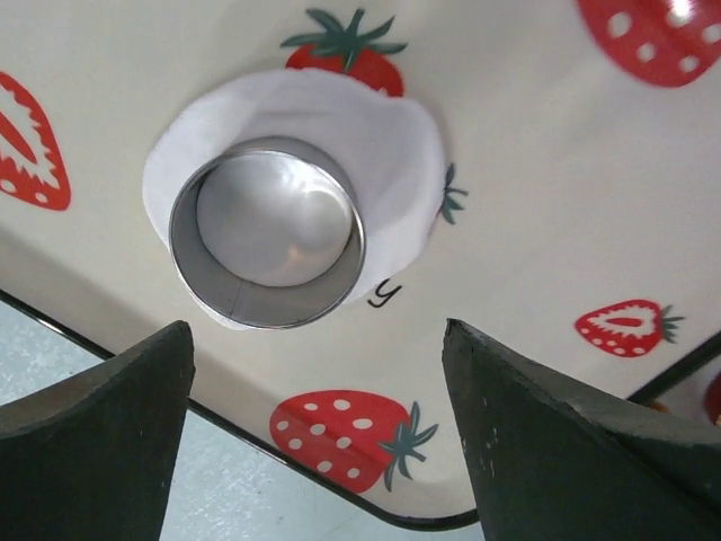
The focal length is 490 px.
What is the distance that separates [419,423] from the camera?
0.256 meters

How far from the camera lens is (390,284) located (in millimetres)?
220

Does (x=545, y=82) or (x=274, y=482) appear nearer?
(x=545, y=82)

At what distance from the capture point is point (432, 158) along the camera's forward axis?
0.196m

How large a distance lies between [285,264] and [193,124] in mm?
68

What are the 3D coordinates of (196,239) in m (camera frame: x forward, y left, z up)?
(0.199, 0.069, 0.013)

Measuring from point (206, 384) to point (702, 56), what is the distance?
0.816ft

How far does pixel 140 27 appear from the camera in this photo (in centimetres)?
16.9

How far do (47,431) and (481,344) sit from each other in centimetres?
9.3

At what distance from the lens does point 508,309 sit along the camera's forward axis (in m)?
0.228

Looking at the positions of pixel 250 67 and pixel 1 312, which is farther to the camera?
pixel 1 312

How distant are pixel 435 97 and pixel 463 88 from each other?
1.1 centimetres

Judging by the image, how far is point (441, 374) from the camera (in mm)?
243

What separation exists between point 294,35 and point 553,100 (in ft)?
0.328

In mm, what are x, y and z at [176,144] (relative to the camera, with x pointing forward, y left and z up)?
(187, 73, 50)

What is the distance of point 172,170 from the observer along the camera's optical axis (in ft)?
0.625

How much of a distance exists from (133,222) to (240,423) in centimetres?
11.9

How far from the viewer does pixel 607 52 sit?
18.2 cm

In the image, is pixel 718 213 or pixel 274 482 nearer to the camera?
pixel 718 213

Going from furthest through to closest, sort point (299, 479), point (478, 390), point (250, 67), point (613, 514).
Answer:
point (299, 479) → point (250, 67) → point (478, 390) → point (613, 514)

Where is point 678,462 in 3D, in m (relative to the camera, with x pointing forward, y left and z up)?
(0.059, -0.037, -0.022)

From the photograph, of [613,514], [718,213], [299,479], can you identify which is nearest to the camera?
[613,514]

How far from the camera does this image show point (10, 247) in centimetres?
20.4
